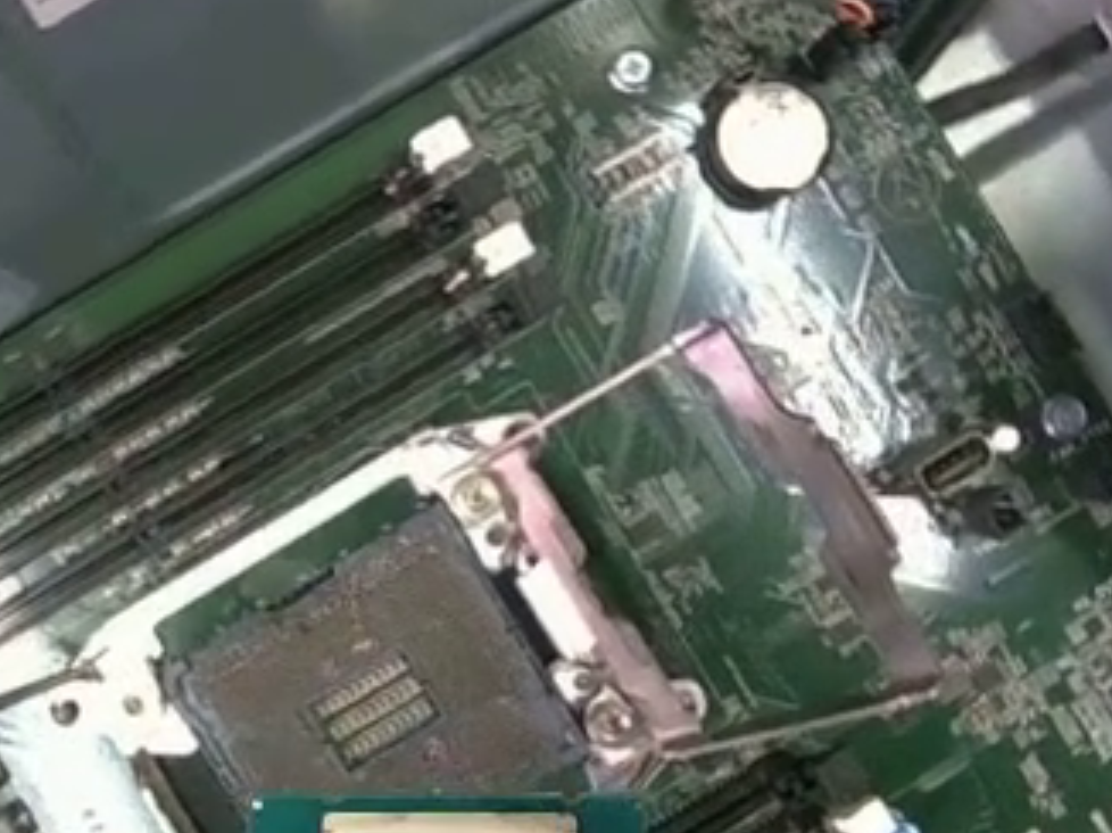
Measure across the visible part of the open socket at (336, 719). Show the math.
True size ≈ 6.1 cm
Edges: (227, 784), (523, 608)
Size in the image = √((523 - 227)² + (784 - 608)²) = 344 px
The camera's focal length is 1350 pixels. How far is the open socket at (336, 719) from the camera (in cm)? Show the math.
Depth = focal length × true size / size in the image = 1350 × 6.1 / 344 = 23.9 cm
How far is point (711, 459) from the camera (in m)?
0.246
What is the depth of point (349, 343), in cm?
24.2
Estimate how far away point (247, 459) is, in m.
0.242
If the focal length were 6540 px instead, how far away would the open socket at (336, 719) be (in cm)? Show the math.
Depth = focal length × true size / size in the image = 6540 × 6.1 / 344 = 116.0 cm
